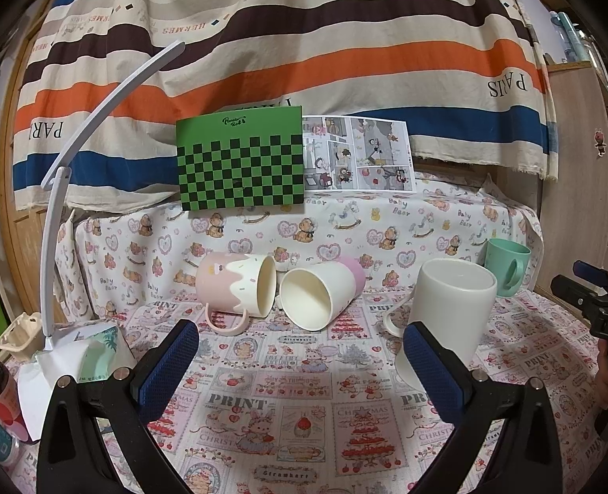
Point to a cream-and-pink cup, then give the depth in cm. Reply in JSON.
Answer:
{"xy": [320, 296], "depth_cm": 31.6}

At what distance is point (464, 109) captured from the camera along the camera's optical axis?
326mm

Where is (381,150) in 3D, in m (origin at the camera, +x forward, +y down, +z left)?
(0.432, -0.189, -0.152)

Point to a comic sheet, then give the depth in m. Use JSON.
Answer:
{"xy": [359, 154], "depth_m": 0.426}

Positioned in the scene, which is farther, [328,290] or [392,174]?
[392,174]

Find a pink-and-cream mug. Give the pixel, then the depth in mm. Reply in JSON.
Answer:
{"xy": [237, 290], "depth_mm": 278}

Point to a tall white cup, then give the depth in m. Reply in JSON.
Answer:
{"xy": [450, 304], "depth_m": 0.157}

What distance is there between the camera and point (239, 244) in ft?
1.15

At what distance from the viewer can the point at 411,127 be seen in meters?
0.43

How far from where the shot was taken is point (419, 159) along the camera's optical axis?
1.480 feet

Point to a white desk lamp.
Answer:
[51, 238]

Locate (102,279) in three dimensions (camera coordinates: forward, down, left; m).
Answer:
(0.349, 0.062, 0.391)

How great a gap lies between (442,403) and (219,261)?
11.28 inches

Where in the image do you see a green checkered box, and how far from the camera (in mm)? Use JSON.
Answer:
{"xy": [241, 161], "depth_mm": 295}

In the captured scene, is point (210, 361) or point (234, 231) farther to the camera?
point (234, 231)

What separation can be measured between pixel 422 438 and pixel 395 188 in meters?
0.41

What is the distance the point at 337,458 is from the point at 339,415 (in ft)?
0.14

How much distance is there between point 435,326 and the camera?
0.547ft

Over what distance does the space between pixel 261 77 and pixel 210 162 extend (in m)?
0.20

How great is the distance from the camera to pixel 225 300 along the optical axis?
28.5cm

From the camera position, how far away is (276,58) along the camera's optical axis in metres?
0.33

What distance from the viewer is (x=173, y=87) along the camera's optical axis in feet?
1.01

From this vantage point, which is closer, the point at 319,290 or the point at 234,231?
the point at 319,290
